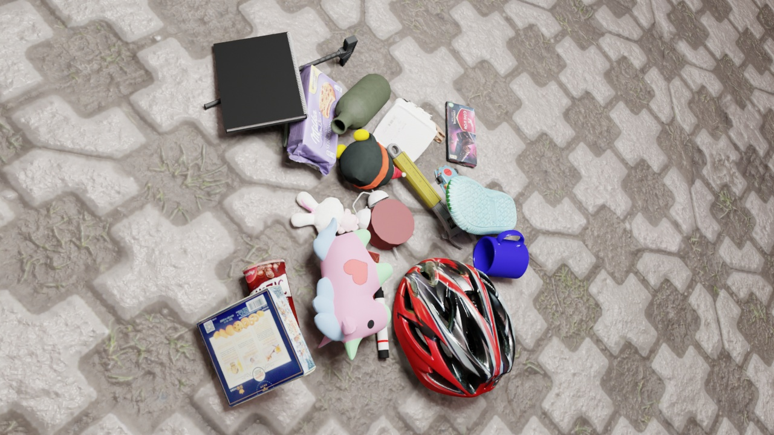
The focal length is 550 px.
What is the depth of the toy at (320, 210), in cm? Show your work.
Opposite edges: (292, 214), (359, 227)
Physical span ~ 12.7 cm
Span in the image = sqrt((359 - 292)**2 + (227 - 214)**2) = 68 px
Distance from the camera = focal length * physical span / span in the image = 550 * 12.7 / 68 = 102.7 cm
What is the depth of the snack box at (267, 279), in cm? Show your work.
Opposite edges: (282, 259), (297, 324)
Physical span ~ 11.2 cm
Span in the image = sqrt((297 - 282)**2 + (324 - 259)**2) = 67 px
Distance from the camera = focal length * physical span / span in the image = 550 * 11.2 / 67 = 91.9 cm
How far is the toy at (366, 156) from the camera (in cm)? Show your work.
Opposite edges: (354, 131), (389, 181)
Physical span ~ 11.9 cm
Span in the image = sqrt((389 - 354)**2 + (181 - 131)**2) = 61 px
Distance from the camera = focal length * physical span / span in the image = 550 * 11.9 / 61 = 107.3 cm
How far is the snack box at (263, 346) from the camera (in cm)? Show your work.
Opposite edges: (235, 302), (273, 389)
Physical span ~ 14.7 cm
Span in the image = sqrt((273 - 235)**2 + (389 - 302)**2) = 95 px
Distance from the camera = focal length * physical span / span in the image = 550 * 14.7 / 95 = 85.1 cm
